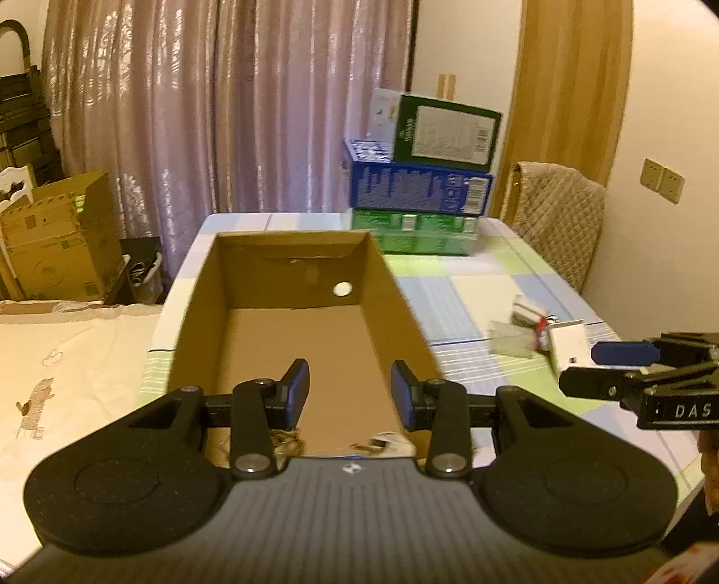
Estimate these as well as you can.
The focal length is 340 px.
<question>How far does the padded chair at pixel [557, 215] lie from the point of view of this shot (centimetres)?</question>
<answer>Somewhere near 85.9 cm.</answer>
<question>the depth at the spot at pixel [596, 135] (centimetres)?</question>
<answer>79.0 cm.</answer>
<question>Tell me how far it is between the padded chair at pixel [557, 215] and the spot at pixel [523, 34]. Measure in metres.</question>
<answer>Just about 0.538 m.</answer>
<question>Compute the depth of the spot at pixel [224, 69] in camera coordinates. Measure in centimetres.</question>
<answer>The spot at pixel [224, 69] sits about 112.8 cm away.</answer>
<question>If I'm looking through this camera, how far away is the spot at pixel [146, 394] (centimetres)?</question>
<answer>The camera is 34.0 cm from the spot at pixel [146, 394].</answer>
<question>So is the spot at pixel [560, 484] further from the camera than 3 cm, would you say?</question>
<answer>yes</answer>
